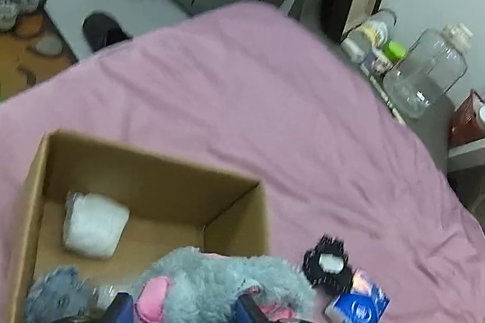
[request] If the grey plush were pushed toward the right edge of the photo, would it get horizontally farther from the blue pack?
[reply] no
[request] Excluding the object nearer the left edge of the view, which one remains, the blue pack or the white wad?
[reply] the blue pack
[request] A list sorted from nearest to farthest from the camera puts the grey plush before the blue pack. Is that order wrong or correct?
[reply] correct
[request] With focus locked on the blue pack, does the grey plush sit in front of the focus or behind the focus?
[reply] in front of the focus
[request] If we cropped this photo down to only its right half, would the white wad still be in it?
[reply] no
